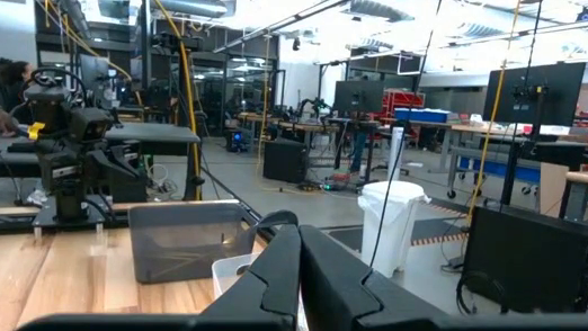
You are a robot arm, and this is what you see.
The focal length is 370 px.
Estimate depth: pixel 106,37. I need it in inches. That's 185.2in.
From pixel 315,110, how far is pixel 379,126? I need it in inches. About 37.8in, straight-line.
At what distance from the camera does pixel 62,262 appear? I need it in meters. It's 0.554m away.
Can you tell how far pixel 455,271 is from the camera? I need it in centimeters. Around 275.8cm.
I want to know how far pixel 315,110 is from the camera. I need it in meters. Pixel 315,110 sits about 5.317m away.
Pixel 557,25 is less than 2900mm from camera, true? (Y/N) N
